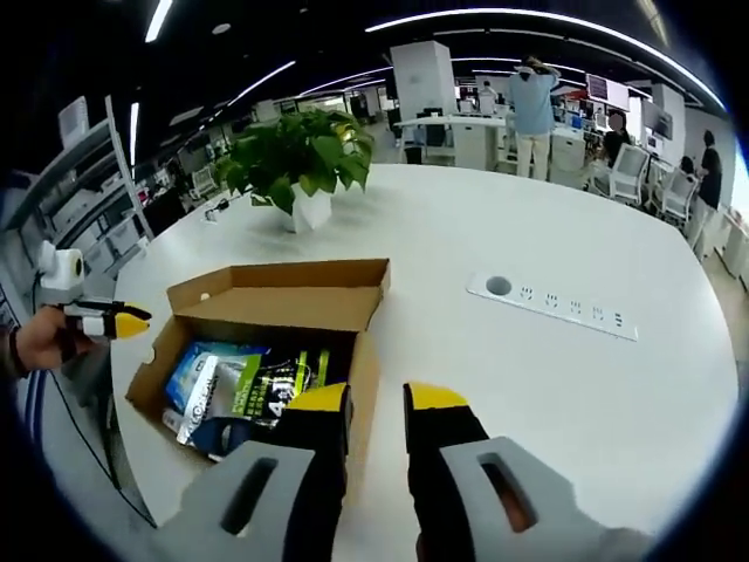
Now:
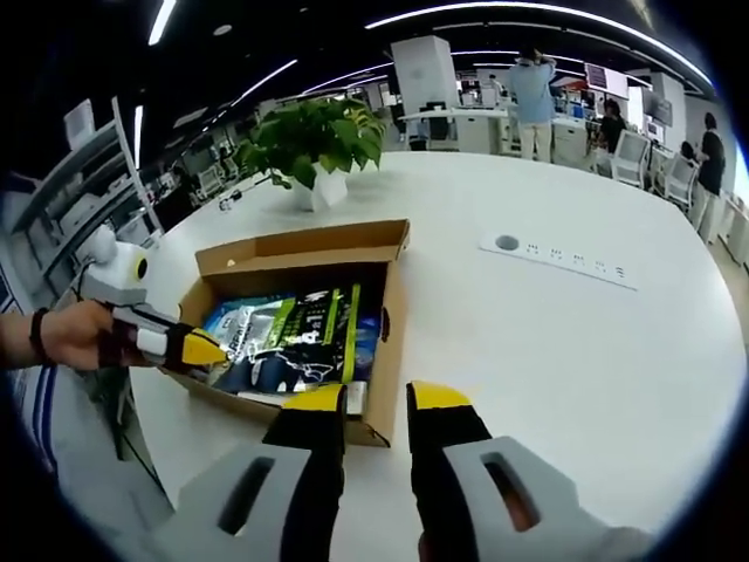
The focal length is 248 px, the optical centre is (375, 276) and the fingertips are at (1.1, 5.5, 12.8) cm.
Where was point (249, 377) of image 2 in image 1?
[220, 442]
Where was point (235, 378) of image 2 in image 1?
[206, 439]
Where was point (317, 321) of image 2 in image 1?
[284, 390]
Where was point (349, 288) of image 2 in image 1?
[317, 356]
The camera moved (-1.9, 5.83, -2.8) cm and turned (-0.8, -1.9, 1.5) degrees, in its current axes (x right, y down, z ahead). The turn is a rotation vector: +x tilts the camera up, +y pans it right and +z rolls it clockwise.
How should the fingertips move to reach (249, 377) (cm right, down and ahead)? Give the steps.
Match in image 1: (220, 442)
Lens distortion: too large to triangulate
Depth by eye ≈ 18.2 cm
Right of the camera ≈ -10.9 cm
Down from the camera ≈ 8.7 cm
Offset = (right, down, depth) − fingertips = (-10.9, 8.7, 18.2) − (1.1, 5.5, 12.8) = (-12.0, 3.2, 5.4) cm
If I closed now, would that point be between the fingertips? no
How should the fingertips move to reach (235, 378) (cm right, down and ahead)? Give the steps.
Match in image 1: (206, 439)
Lens distortion: too large to triangulate
Depth by eye ≈ 18.3 cm
Right of the camera ≈ -12.6 cm
Down from the camera ≈ 9.2 cm
Offset = (right, down, depth) − fingertips = (-12.6, 9.2, 18.3) − (1.1, 5.5, 12.8) = (-13.7, 3.7, 5.5) cm
If I closed now, would that point be between the fingertips? no
